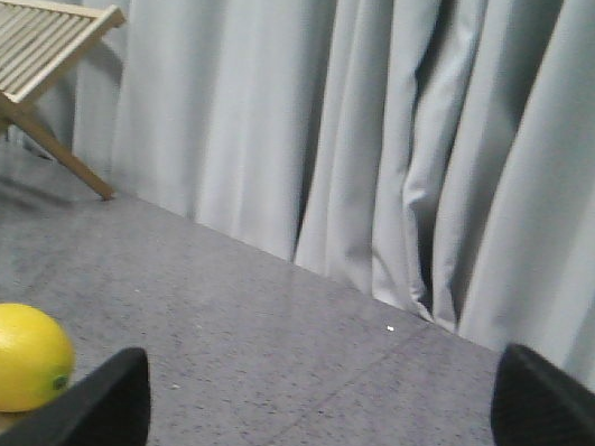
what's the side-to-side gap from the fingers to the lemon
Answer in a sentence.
It comes to 18.0 centimetres left.
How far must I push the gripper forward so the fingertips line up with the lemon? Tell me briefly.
Looks like 18.3 centimetres.
